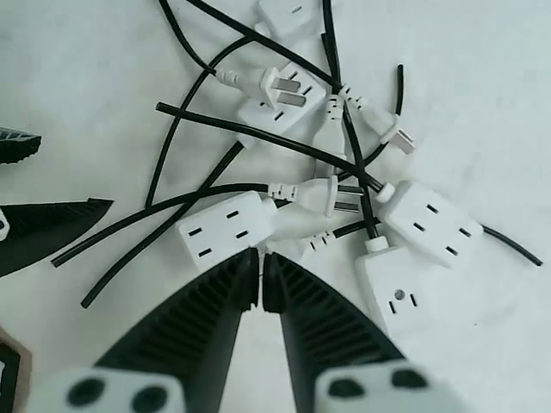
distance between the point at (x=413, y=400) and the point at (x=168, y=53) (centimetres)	22.9
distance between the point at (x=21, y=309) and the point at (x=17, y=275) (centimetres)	1.9
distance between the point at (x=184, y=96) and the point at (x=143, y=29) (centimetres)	5.1
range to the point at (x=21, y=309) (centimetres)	22.4
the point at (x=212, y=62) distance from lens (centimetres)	23.7
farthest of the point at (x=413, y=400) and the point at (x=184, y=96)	point at (x=184, y=96)
